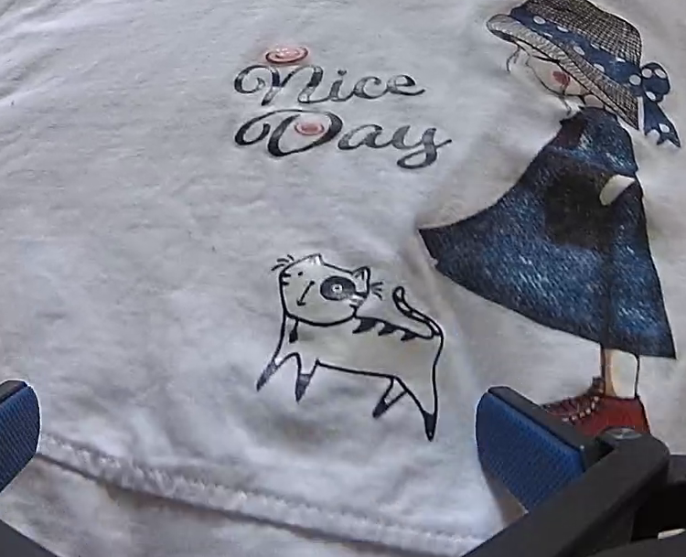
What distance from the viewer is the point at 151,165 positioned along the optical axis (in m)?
0.206

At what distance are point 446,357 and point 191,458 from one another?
0.212 feet

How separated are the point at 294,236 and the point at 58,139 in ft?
0.317

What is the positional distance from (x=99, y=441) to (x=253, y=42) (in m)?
0.154

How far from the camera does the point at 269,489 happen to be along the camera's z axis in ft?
0.476

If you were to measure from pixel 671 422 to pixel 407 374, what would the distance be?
0.068 m

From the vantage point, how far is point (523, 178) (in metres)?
0.195

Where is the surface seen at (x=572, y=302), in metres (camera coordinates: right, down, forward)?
(0.060, 0.007, 0.172)

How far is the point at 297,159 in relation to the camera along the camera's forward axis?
0.665 ft

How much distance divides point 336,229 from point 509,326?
54 mm

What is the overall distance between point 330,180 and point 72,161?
0.087 m

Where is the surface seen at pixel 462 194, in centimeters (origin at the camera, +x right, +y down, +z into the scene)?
(3.4, -2.3, 19.1)

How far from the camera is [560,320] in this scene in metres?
0.168

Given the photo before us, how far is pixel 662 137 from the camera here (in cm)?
20.5

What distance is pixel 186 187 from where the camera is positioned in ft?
0.654

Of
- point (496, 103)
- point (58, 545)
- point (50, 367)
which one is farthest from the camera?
point (496, 103)

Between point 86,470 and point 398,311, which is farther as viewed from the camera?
point 398,311

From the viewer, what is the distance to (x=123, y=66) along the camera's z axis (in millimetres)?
238

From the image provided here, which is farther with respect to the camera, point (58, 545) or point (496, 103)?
point (496, 103)

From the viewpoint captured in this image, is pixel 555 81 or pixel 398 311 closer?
pixel 398 311

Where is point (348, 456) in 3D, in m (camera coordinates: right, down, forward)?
(0.002, 0.040, 0.149)

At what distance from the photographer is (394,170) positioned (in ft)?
0.647

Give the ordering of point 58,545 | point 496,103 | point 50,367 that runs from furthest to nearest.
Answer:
point 496,103, point 50,367, point 58,545
